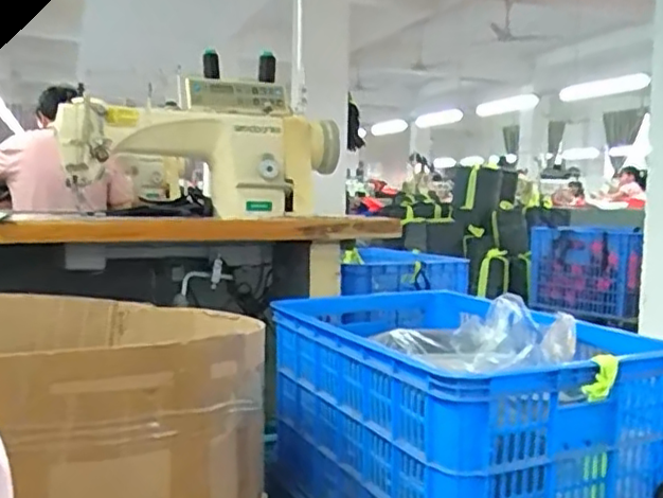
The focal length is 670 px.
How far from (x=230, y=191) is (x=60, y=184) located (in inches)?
49.76

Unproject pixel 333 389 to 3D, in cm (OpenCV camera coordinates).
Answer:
(0.2, 21.7, 103.5)

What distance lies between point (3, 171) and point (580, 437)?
221.2 cm

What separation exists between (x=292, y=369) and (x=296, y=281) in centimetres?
37.0

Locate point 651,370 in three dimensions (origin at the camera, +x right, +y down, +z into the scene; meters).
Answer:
(0.418, 0.158, 0.874)

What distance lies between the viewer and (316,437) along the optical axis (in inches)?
42.56

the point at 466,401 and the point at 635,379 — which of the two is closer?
the point at 466,401

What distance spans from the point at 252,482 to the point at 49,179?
6.144 feet

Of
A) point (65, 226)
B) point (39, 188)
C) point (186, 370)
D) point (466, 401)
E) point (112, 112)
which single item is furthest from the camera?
point (39, 188)

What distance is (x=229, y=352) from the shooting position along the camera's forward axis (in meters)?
0.741

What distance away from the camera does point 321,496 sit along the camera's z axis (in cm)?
106.9

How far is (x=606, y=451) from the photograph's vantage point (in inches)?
33.57

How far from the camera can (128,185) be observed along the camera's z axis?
109.11 inches

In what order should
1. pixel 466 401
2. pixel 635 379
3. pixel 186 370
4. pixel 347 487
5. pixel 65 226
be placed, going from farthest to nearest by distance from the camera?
pixel 65 226 > pixel 347 487 > pixel 635 379 > pixel 466 401 > pixel 186 370

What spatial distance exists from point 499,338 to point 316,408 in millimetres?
315

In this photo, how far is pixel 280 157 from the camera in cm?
140.4

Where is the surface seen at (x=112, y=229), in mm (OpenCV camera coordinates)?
(-412, -37, 1260)

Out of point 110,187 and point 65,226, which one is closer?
point 65,226

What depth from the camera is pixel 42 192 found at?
236.1 centimetres

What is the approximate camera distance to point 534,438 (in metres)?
0.809

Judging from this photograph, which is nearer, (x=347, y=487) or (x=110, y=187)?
(x=347, y=487)

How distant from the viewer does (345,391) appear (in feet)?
3.290

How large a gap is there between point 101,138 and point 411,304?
0.705 m
